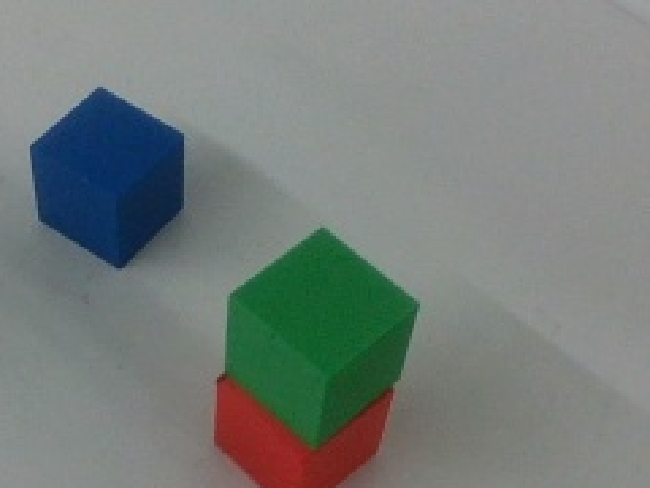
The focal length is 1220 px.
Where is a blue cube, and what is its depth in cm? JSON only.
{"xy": [112, 155], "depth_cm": 53.9}
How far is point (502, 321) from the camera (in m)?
0.570
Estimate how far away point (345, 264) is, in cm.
44.7
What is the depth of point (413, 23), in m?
0.677
